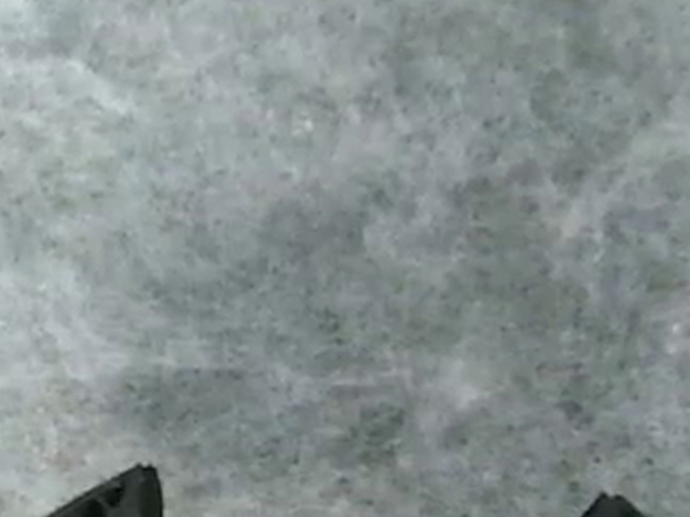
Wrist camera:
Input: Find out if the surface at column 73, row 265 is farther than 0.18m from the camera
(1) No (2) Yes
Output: (1)
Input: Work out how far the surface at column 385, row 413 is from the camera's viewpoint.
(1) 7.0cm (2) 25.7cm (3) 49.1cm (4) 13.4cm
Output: (4)
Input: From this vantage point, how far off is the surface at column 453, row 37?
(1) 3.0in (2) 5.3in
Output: (2)
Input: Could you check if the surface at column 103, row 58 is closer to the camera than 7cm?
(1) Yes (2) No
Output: (2)
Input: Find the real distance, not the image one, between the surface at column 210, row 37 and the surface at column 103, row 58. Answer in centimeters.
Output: 1.5cm
